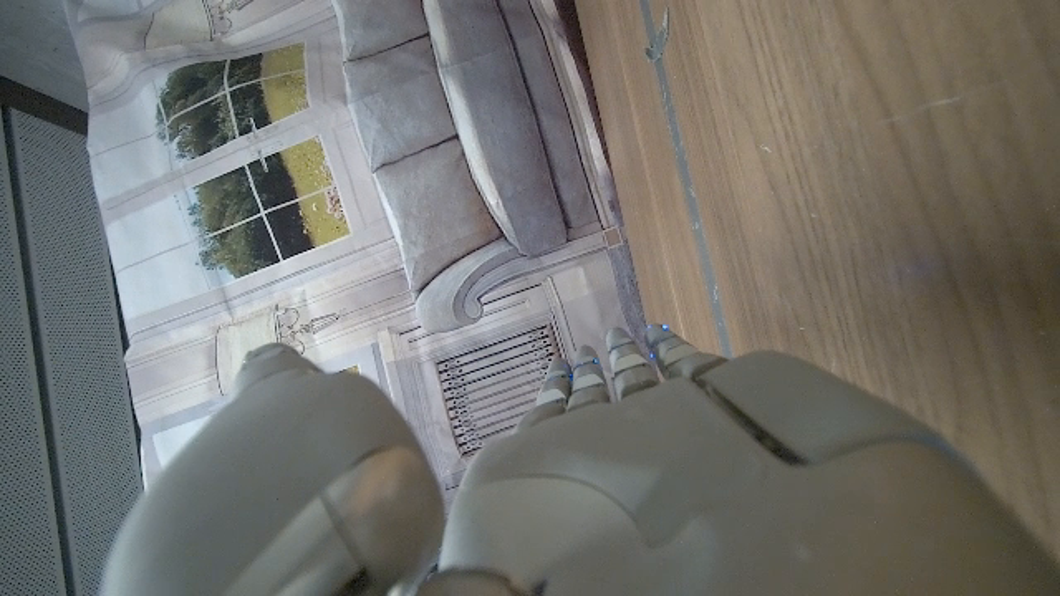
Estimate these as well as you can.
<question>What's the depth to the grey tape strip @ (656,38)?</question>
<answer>28.0 centimeters</answer>
